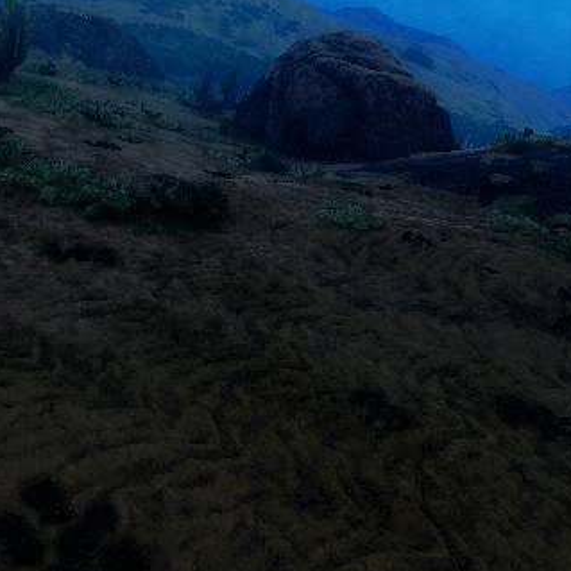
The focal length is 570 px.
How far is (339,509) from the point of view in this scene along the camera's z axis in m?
3.15

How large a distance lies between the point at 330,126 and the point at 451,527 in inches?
657

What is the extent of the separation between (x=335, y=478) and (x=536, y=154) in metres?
11.6

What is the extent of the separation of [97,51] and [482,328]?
124 feet

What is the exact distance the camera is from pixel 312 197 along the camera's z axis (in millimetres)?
10797

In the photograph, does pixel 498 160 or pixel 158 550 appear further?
pixel 498 160

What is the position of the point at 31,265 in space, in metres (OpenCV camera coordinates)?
(-2.36, -0.18, 5.29)

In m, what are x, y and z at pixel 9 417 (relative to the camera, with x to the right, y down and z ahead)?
(-1.55, 0.75, 3.18)

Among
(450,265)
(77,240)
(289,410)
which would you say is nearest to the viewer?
(289,410)

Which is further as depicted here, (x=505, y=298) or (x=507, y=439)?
(x=505, y=298)

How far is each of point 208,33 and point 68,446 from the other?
2767 inches

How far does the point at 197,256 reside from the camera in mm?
6657

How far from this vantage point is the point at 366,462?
11.9 ft

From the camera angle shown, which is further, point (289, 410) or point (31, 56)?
point (31, 56)

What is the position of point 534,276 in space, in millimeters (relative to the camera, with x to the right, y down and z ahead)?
(3137, -108, 7268)

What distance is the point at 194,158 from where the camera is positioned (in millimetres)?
13688

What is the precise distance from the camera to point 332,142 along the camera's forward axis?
61.2 ft

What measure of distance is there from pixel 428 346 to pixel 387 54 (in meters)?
19.8

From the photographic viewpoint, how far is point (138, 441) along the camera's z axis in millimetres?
3313

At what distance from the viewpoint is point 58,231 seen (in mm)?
6389

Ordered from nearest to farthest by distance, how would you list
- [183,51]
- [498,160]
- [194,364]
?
[194,364] → [498,160] → [183,51]

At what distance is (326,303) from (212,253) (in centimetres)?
164

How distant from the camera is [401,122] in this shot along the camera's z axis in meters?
18.0
